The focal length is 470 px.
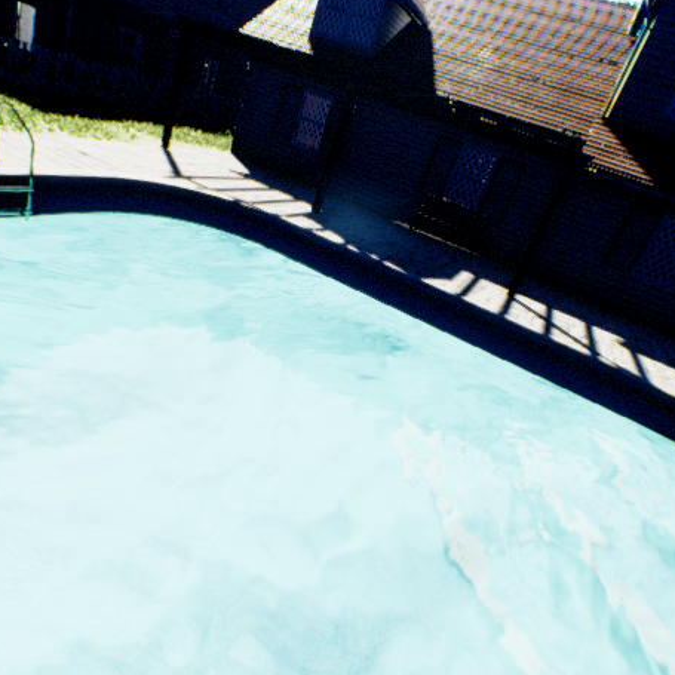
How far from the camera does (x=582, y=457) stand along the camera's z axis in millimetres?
7642

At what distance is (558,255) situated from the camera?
12.1 metres

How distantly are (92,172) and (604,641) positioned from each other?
9847 mm

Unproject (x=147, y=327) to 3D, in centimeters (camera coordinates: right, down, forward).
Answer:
(-368, -23, 922)

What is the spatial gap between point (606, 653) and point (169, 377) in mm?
6901

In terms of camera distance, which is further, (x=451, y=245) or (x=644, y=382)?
(x=451, y=245)

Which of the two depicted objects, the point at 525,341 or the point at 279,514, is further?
the point at 525,341

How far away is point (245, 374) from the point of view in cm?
887

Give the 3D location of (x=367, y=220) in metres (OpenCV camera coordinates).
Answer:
(0.78, -3.11, 12.25)

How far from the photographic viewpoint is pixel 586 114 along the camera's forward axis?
11304 mm

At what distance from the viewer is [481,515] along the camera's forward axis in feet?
23.7

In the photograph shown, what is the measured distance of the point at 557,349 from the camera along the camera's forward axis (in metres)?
7.98

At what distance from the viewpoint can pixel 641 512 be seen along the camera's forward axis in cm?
682

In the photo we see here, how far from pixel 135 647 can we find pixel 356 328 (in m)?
6.14

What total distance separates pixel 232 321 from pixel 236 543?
5584mm

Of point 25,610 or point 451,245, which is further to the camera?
point 451,245

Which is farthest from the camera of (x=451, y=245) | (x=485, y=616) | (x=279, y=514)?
(x=451, y=245)

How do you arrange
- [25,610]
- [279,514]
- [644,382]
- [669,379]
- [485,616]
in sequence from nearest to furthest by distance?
1. [25,610]
2. [485,616]
3. [279,514]
4. [644,382]
5. [669,379]

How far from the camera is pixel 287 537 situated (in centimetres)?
609

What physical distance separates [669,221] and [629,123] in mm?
2503

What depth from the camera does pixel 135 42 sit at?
1916 centimetres

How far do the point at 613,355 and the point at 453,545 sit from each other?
14.9 feet

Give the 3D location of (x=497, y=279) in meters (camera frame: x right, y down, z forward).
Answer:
(3.70, -1.37, 10.88)
